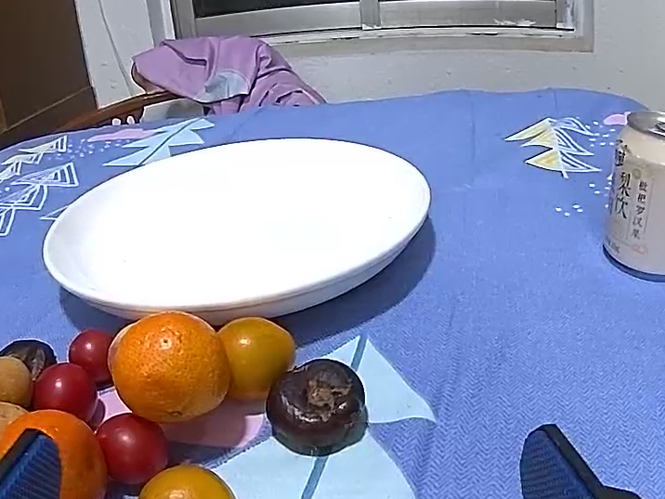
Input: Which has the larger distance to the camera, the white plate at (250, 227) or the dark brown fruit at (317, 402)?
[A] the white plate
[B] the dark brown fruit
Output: A
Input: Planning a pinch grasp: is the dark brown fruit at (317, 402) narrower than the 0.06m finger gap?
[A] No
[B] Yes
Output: B
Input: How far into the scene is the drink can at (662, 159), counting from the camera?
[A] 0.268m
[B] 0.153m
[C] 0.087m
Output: A
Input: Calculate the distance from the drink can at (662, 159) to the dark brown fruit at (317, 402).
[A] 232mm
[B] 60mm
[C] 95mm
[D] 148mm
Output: A
